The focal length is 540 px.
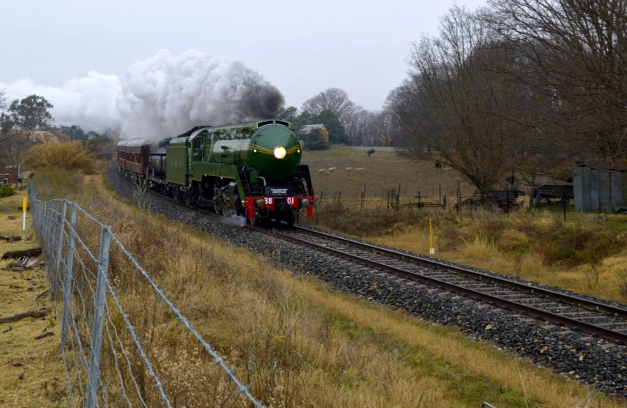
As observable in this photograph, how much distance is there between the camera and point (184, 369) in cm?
425

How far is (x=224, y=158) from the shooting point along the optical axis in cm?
1958

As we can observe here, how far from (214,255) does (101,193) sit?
22665 mm

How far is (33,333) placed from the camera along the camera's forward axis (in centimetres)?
665

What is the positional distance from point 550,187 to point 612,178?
4.85 meters

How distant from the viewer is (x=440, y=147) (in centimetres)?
2406

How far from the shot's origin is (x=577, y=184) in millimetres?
21000

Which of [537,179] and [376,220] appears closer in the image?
[376,220]

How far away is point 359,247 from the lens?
49.2ft

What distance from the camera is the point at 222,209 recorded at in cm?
2062

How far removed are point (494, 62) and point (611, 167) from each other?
548 cm

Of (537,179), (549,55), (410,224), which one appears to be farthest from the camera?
(537,179)

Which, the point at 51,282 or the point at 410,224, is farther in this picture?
the point at 410,224

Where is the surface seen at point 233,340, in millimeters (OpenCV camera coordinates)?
(-866, 1486, 5891)

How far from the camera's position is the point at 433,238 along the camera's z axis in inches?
706

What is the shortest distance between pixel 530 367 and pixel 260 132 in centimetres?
1238

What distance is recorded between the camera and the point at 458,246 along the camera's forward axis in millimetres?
16469

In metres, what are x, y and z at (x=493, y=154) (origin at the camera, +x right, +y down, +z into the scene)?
(7.60, -2.09, 22.84)

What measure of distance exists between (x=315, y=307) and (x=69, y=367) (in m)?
4.32

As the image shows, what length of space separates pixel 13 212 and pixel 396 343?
21.8 meters

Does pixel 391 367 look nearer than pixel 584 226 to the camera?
Yes

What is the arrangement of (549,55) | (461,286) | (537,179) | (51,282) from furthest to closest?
(537,179) > (549,55) > (461,286) > (51,282)

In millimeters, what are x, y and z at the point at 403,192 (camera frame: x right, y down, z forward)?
(6610, -844, 39812)
